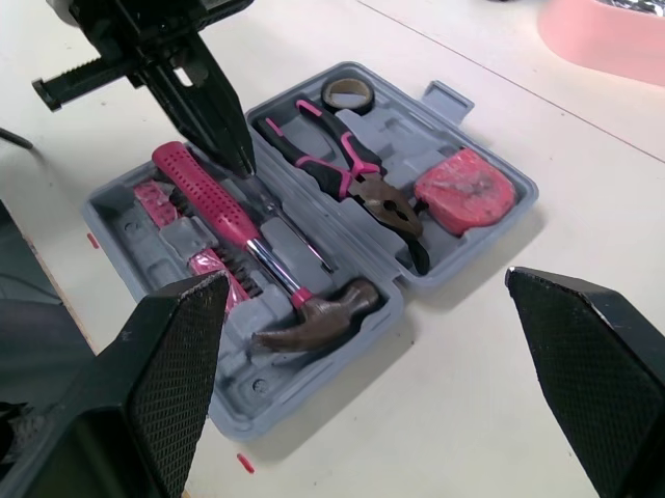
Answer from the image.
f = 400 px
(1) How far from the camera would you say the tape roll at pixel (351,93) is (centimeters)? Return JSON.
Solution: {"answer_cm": 34.4}
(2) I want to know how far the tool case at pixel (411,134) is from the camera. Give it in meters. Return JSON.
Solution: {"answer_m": 0.311}
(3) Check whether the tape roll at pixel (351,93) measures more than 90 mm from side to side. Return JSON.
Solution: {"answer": false}
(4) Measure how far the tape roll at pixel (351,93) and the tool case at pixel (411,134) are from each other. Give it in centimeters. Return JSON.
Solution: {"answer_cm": 7.1}
